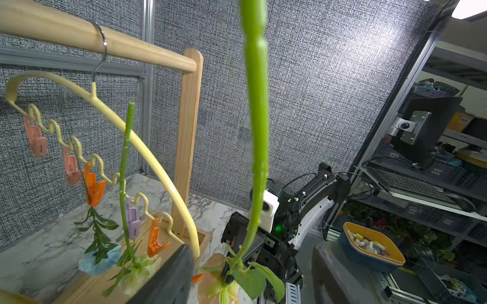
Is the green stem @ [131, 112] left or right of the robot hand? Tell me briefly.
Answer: Confirmed: left.
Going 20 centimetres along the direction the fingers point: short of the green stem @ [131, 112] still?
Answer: No.
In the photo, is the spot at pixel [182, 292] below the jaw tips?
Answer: Yes.
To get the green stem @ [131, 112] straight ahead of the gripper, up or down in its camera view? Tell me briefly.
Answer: In the picture, up.
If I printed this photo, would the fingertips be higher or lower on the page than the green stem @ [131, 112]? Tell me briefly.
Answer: In the photo, the fingertips appear lower than the green stem @ [131, 112].
